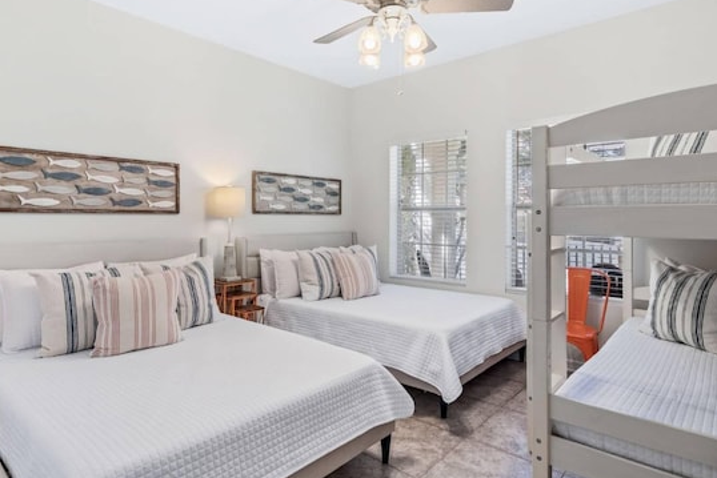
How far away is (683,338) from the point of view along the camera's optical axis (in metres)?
2.27

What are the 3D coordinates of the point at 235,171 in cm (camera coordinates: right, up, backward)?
(-109, 60, -364)

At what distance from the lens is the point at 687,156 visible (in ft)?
4.08

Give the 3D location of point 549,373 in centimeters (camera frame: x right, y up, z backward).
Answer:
(69, -48, -155)

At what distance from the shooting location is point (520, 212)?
3662 millimetres

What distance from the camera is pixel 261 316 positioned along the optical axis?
355 centimetres

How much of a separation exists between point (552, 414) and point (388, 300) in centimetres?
197

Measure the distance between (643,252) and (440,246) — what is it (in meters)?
1.70

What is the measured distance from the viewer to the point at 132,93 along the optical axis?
9.69ft

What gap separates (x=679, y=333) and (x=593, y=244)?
3.98 ft

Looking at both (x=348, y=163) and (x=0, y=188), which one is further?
(x=348, y=163)

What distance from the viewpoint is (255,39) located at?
11.0ft

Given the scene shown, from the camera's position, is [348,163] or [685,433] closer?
[685,433]

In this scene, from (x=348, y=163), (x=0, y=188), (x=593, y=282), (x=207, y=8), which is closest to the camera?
(x=0, y=188)

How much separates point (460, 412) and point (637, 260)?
1650 millimetres

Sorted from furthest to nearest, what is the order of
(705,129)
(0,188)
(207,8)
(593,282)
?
(593,282), (207,8), (0,188), (705,129)

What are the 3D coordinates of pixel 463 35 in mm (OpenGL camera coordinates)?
(827, 1620, -3267)

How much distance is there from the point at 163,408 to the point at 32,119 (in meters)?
2.12

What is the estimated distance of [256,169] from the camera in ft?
12.5

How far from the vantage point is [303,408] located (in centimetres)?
167

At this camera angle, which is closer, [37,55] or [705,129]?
[705,129]

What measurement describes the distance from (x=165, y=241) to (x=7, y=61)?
4.68 feet

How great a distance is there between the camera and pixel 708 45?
8.89 ft
